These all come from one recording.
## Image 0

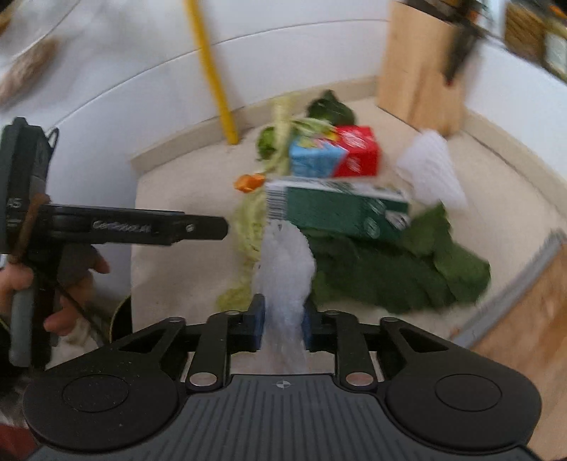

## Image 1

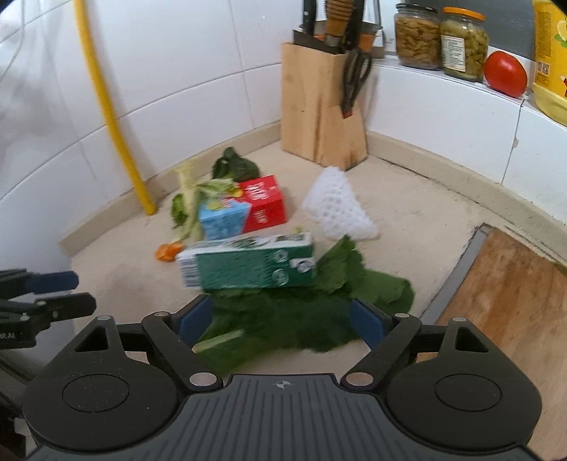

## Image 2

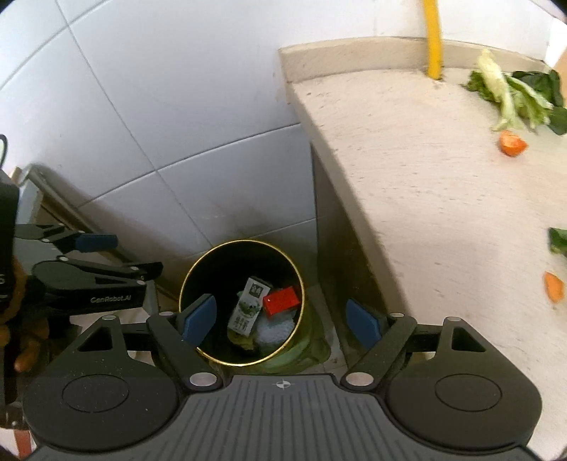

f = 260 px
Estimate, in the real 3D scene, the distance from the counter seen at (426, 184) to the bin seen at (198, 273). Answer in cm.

42.7 centimetres

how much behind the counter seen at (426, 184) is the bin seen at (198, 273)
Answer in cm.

31.5 centimetres

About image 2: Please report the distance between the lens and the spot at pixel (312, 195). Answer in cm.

47.7 centimetres

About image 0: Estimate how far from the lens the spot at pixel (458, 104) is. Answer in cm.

31.2 centimetres

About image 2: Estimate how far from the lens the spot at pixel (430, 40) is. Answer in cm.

21.1 centimetres

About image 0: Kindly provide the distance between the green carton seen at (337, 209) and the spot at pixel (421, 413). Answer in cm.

19.0 centimetres

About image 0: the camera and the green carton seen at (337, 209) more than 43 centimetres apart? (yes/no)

no

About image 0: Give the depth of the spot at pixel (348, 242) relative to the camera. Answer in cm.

22.1 centimetres

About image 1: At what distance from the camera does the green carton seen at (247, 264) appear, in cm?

23.4 centimetres

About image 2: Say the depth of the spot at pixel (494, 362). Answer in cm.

5.1 centimetres

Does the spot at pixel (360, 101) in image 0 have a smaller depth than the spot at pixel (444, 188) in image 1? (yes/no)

no

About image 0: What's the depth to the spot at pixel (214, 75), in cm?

34.5 centimetres

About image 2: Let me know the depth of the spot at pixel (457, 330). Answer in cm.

7.6 centimetres

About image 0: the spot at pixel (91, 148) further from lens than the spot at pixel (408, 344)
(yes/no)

yes

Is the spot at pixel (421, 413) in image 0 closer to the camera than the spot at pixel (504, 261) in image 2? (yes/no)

yes

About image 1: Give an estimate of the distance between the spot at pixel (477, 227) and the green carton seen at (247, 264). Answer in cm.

30.2 centimetres

